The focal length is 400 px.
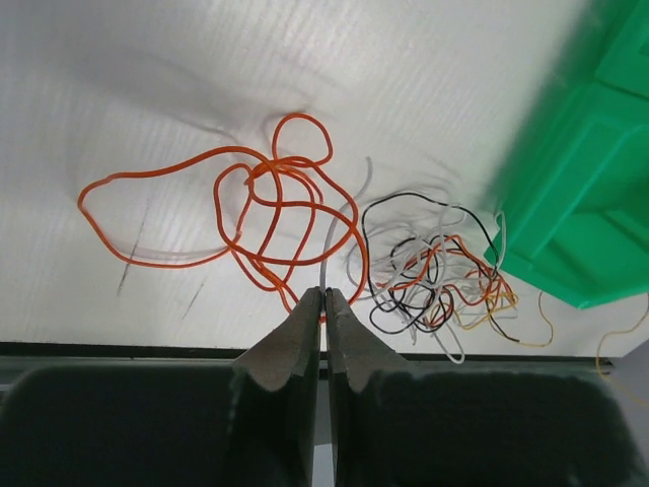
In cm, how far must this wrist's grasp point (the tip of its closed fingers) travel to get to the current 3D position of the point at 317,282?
11.3

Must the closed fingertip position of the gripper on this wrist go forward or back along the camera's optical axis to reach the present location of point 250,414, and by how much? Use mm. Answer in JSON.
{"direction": "back", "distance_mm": 107}

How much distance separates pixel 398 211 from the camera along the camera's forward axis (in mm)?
244

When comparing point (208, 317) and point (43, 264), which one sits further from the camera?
point (208, 317)

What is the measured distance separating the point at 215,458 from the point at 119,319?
0.220 m

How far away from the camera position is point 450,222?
27.1cm

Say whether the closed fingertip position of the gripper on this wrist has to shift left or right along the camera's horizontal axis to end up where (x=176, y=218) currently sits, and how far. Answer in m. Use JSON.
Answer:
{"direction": "left", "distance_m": 0.070}

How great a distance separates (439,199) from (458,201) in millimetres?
16

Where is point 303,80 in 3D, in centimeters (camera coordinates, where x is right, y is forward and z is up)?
(-1.0, 16.7, 7.1)

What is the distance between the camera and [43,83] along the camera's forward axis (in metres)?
0.135

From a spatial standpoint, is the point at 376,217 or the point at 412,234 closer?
the point at 376,217

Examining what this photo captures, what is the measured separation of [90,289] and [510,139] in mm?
248

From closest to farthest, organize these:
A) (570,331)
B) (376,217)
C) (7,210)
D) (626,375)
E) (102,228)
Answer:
(7,210), (102,228), (376,217), (570,331), (626,375)

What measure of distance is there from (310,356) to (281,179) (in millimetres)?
124

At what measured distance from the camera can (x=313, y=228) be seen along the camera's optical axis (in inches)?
8.98

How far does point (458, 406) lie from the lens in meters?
0.031

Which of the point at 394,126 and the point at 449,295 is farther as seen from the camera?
the point at 449,295

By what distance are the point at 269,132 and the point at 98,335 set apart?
0.152m

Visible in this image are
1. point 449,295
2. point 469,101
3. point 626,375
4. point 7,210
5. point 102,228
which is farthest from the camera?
point 626,375

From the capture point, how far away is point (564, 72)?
21.5 cm

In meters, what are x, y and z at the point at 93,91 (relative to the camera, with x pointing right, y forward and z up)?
(-0.084, 0.142, 0.057)

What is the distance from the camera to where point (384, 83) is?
0.596 feet

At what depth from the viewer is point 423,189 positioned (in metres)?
0.238

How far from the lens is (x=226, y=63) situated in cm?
15.2

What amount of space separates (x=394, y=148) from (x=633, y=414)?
34.72 inches

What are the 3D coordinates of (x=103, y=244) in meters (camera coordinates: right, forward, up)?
(-0.105, 0.186, 0.003)

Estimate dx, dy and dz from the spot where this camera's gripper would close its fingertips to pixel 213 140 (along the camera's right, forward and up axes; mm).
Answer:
(-47, 21, 64)
